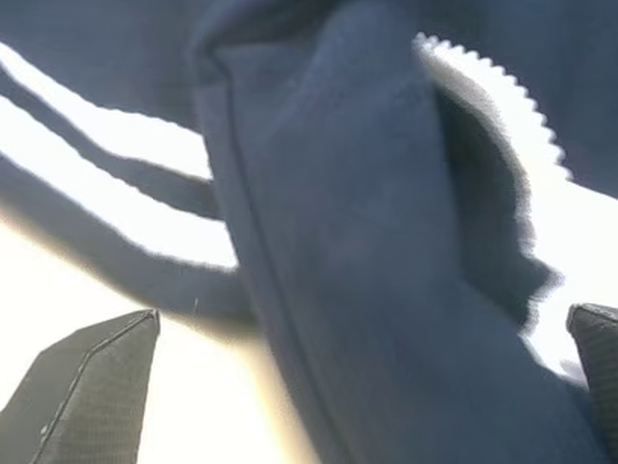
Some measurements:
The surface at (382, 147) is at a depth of 11.4cm.
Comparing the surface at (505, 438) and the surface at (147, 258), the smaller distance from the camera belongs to the surface at (505, 438).
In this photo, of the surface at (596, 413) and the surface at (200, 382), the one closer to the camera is the surface at (596, 413).
